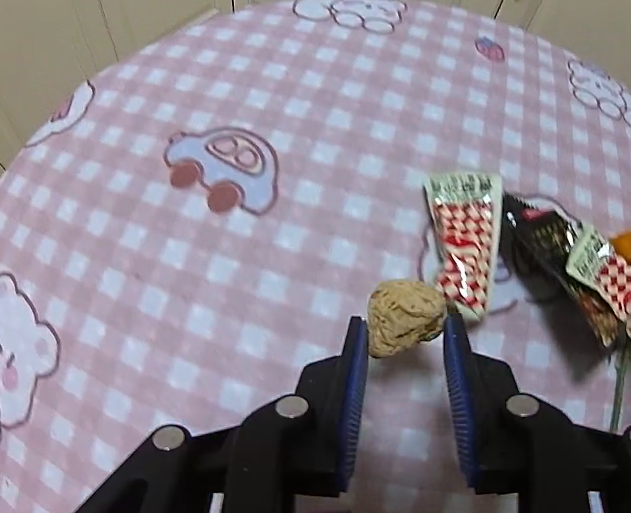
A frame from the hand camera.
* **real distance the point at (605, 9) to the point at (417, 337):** 29 inches
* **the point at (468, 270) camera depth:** 6 inches
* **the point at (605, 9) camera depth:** 19 inches
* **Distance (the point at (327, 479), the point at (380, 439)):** 4 inches
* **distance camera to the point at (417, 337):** 5 inches
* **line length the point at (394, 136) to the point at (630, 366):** 7 inches
